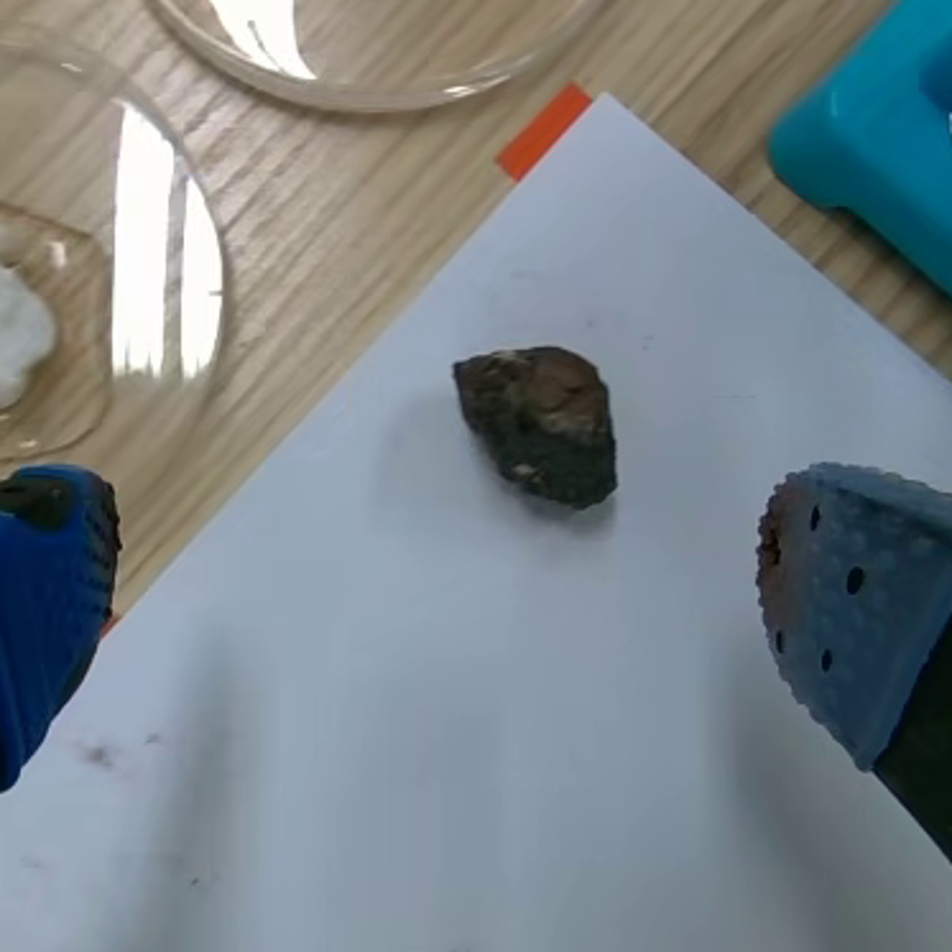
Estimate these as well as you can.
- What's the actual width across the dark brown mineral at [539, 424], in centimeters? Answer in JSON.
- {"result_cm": 2.0}
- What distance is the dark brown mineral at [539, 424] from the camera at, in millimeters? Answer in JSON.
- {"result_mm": 140}
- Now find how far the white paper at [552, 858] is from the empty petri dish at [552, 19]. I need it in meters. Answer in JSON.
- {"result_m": 0.136}
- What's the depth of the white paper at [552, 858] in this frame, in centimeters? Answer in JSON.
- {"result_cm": 15.3}
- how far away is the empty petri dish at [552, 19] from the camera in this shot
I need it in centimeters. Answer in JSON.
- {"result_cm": 16.7}
